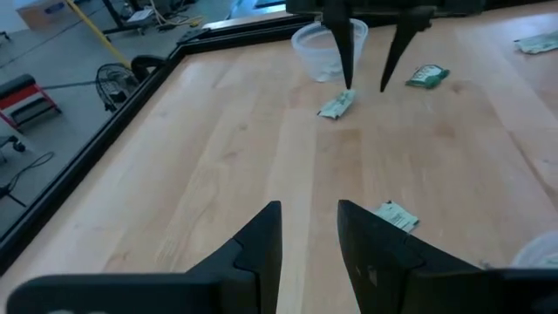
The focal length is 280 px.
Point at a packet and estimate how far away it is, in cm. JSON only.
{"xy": [397, 214], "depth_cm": 23.2}
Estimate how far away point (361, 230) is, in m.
0.080
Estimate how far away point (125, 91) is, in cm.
150.6
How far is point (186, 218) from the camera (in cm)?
28.0
